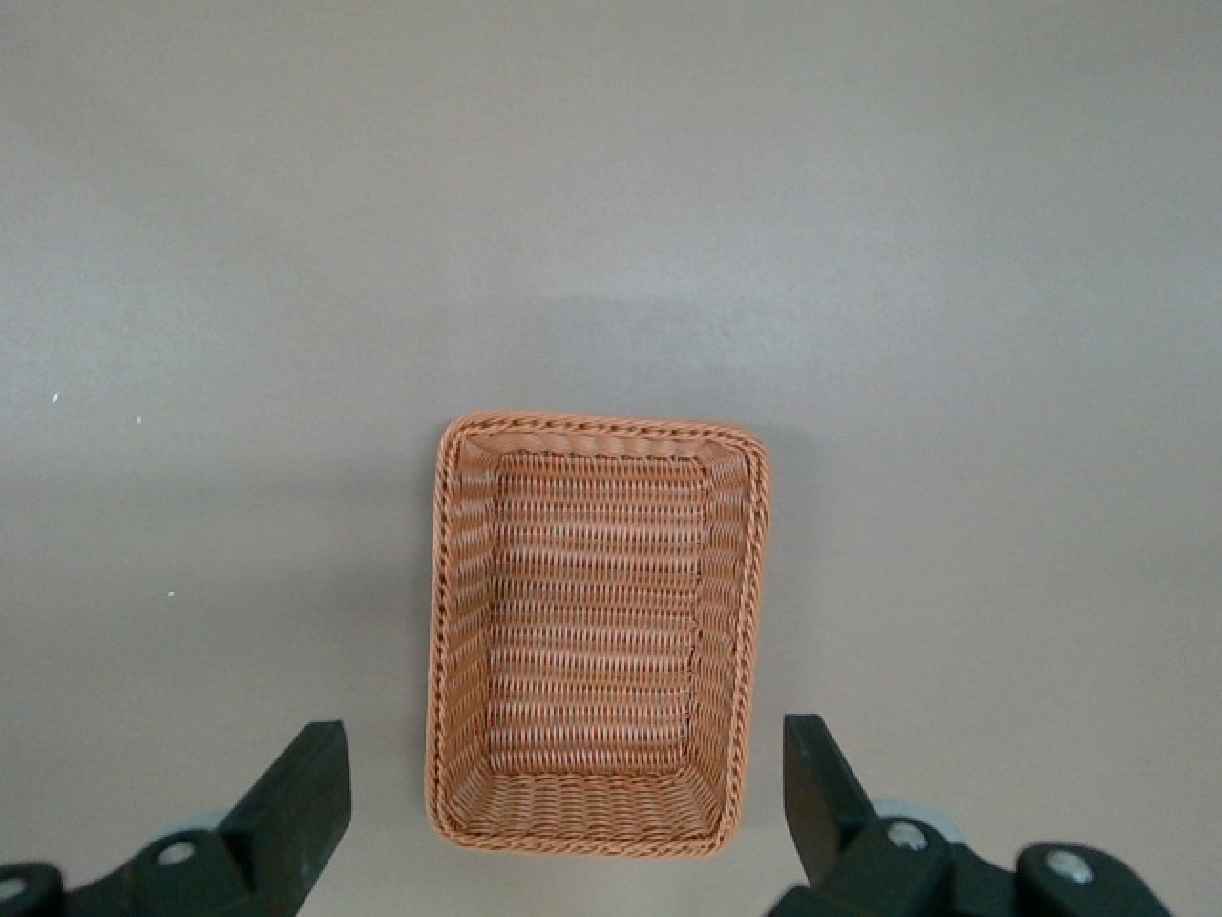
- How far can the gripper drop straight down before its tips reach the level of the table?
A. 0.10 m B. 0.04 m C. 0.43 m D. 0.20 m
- C
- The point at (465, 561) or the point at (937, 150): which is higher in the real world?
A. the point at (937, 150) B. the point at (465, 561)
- B
